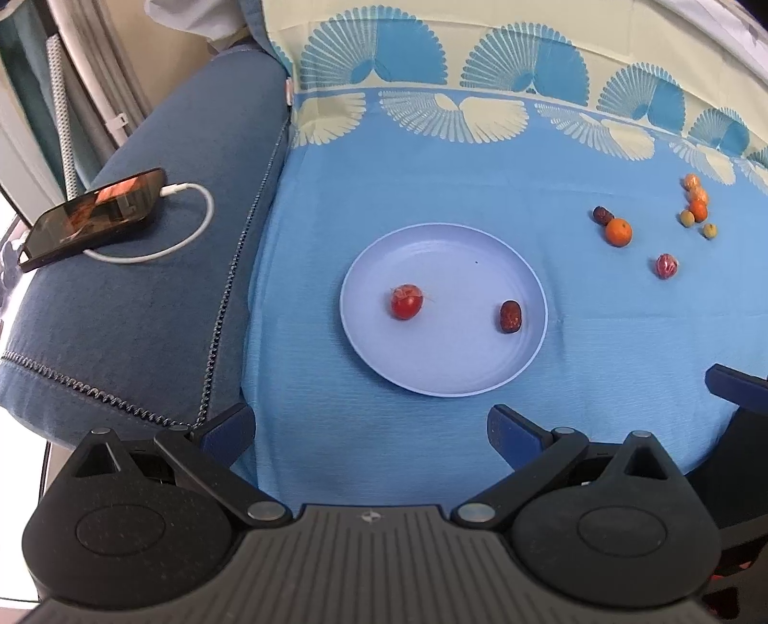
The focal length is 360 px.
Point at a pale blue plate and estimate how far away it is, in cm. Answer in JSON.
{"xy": [461, 384], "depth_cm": 31.1}
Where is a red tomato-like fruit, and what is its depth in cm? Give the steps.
Location: (405, 302)
Opposite edges: (406, 284), (406, 320)
Apparent size = 320 - 284 = 36 px
Actual size: about 3.5 cm
Distance from the camera = focal length * actual size / apparent size = 360 * 3.5 / 36 = 35.0 cm
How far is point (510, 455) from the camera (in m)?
0.115
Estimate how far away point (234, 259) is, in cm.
35.6
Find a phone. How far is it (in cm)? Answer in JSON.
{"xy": [93, 216], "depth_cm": 22.9}
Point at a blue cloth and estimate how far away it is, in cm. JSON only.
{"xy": [432, 192], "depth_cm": 46.0}
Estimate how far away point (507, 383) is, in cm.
28.9
